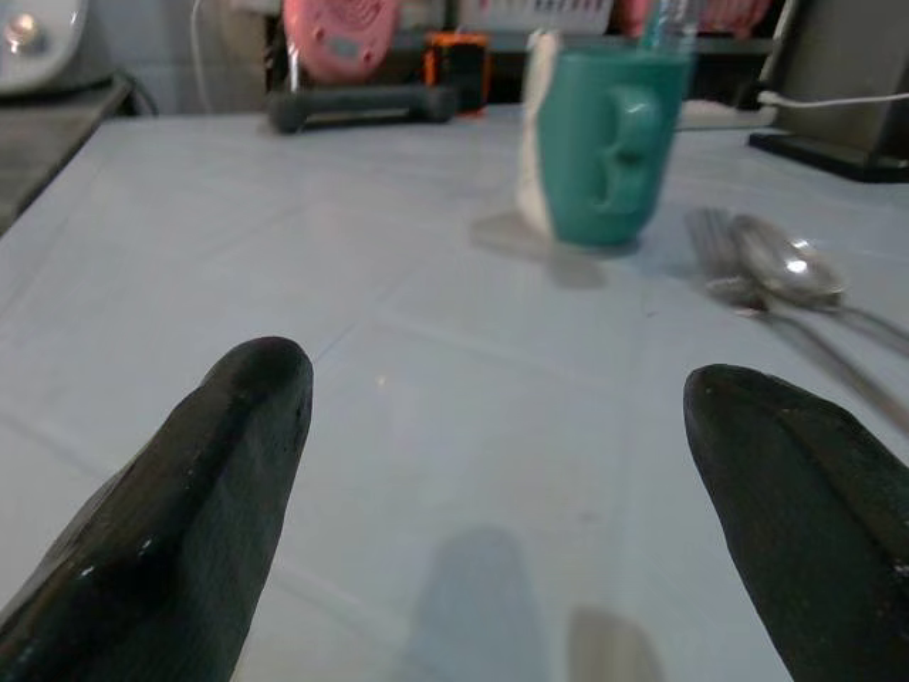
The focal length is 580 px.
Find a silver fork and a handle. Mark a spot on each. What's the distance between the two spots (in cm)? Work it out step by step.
Silver fork: at (727, 283), depth ≈ 26.8 cm
Handle: at (627, 157), depth ≈ 24.4 cm
Gap across the image ≈ 7.4 cm
Depth gap = 26.8 − 24.4 = 2.4 cm
Distance = √(gap across the image² + depth gap²) = √(7.4² + 2.4²) = 7.8 cm
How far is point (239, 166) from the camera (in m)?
0.42
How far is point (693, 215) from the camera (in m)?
0.35
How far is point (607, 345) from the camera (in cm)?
22.0
